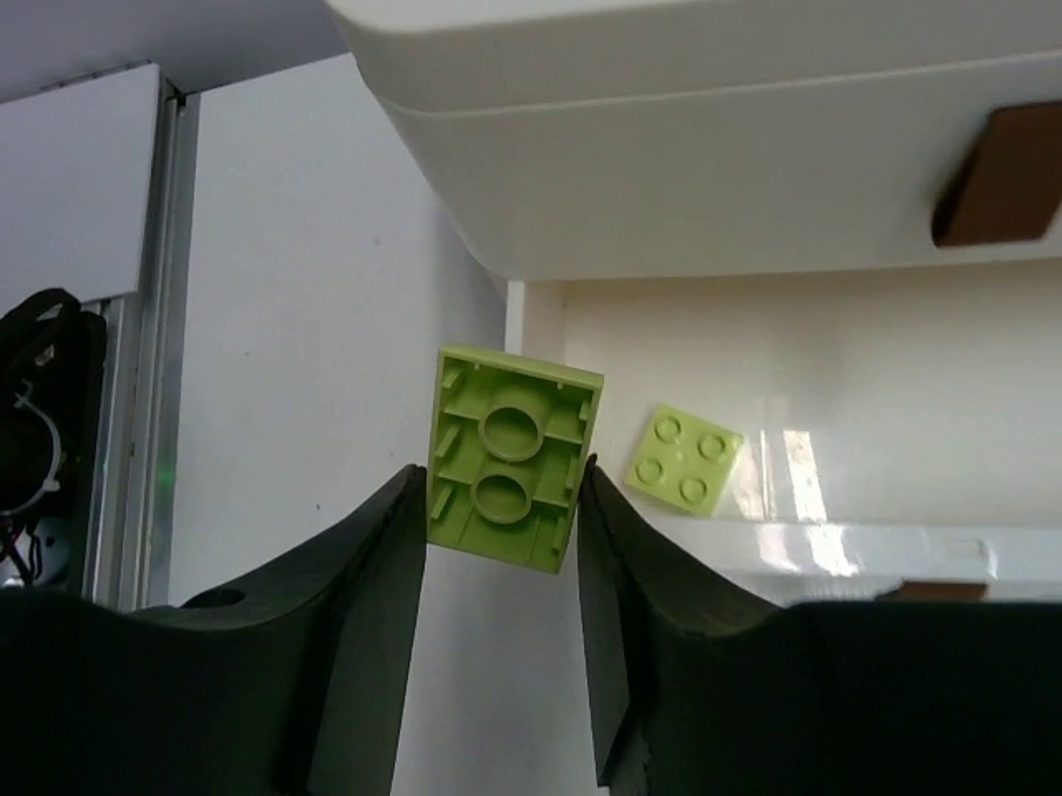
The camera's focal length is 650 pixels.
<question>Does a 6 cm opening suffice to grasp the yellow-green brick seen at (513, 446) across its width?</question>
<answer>yes</answer>
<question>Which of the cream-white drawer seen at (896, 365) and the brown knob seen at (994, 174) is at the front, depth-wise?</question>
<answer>The brown knob is closest.</answer>
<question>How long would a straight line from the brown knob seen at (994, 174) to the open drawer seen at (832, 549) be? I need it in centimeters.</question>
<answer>I get 9.2 cm.</answer>
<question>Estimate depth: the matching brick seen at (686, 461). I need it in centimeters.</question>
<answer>22.2 cm.</answer>
